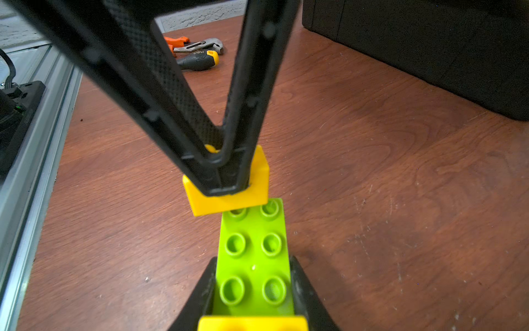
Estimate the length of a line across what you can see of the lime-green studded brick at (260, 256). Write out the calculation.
Physical span ≈ 3.1 cm
Opposite edges: (217, 258), (288, 256)
Apparent span = √((288 − 217)² + (258 − 256)²) = 71 px
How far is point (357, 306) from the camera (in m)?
0.12
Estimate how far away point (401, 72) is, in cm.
27.9
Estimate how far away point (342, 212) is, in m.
0.15
